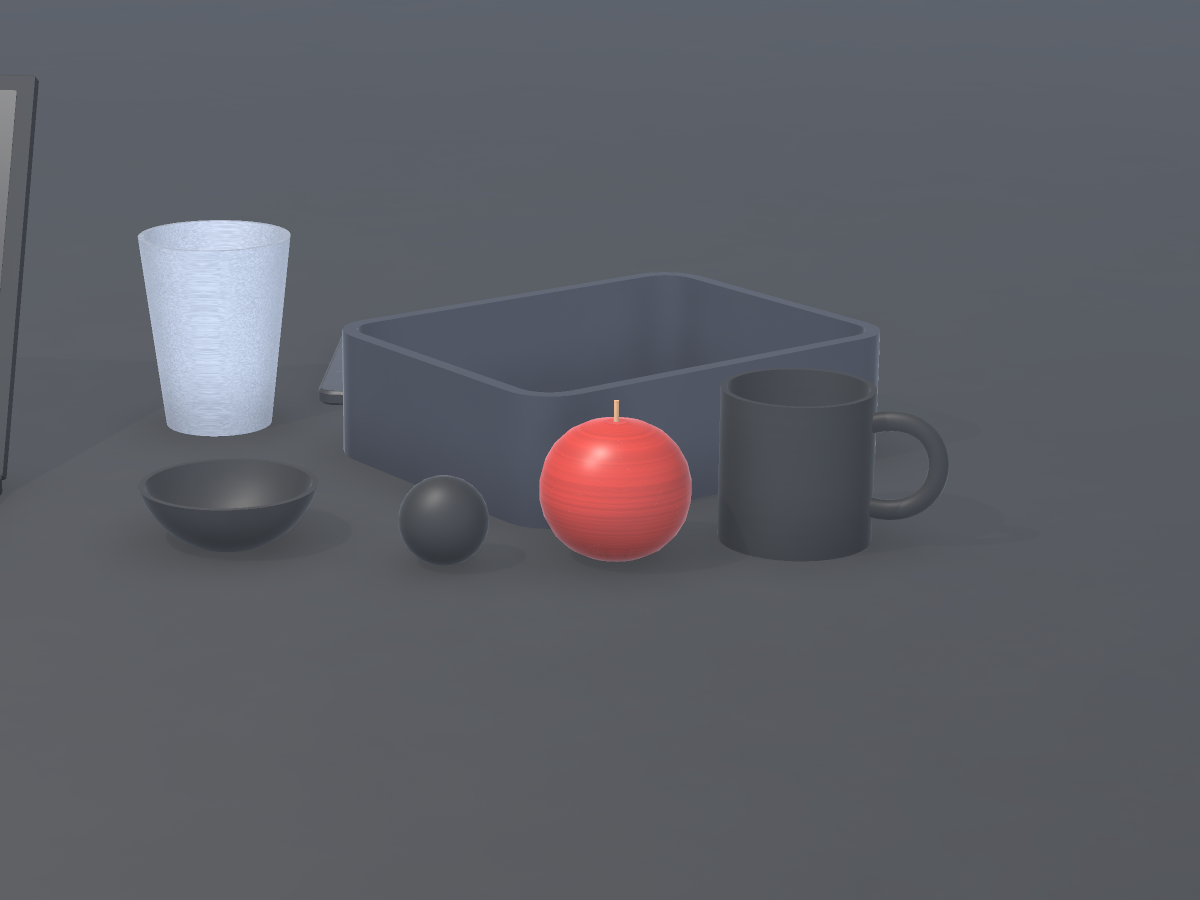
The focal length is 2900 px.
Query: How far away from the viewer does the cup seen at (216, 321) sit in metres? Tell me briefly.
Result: Close to 1.55 meters.
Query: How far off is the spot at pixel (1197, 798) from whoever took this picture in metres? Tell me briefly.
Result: 1.11 meters or so.
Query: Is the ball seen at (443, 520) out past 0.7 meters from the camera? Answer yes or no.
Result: yes
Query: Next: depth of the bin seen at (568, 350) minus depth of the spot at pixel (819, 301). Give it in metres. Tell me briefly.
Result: About -0.26 meters.
